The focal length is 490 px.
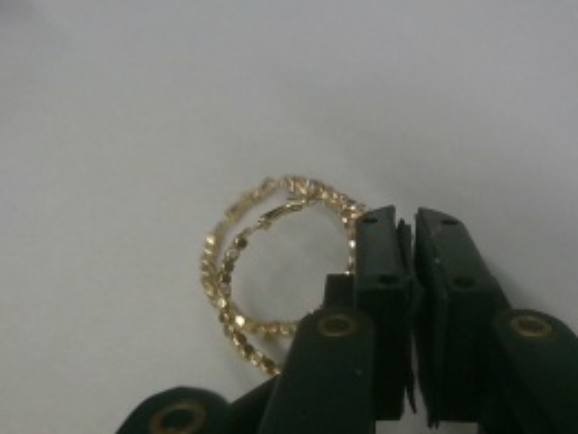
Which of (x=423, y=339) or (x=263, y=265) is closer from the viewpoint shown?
(x=423, y=339)

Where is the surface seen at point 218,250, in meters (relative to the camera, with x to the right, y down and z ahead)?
(-0.018, 0.009, 0.132)

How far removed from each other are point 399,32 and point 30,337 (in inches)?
5.51

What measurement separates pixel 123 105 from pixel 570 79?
0.141m

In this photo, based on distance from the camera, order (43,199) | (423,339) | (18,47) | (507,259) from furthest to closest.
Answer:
(18,47), (43,199), (507,259), (423,339)

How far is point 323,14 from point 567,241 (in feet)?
0.365

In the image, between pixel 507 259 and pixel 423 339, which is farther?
pixel 507 259

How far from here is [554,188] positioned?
12.2 centimetres

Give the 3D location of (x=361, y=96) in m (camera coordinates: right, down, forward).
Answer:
(0.023, -0.037, 0.149)

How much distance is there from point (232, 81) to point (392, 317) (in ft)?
0.361

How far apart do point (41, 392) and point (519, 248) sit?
0.400ft

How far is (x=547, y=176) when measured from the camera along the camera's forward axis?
12.4 cm

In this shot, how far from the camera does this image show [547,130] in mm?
131

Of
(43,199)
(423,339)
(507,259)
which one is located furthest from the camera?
(43,199)

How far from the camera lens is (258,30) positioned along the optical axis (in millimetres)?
171

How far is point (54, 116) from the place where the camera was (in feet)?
0.547

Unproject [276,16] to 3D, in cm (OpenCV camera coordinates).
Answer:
(-0.4, -7.0, 17.3)

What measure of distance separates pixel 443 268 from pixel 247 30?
0.127 m

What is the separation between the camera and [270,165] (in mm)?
143

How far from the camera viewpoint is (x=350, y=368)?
61 mm

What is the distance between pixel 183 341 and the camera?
0.401 ft

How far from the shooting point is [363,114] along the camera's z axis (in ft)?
0.477
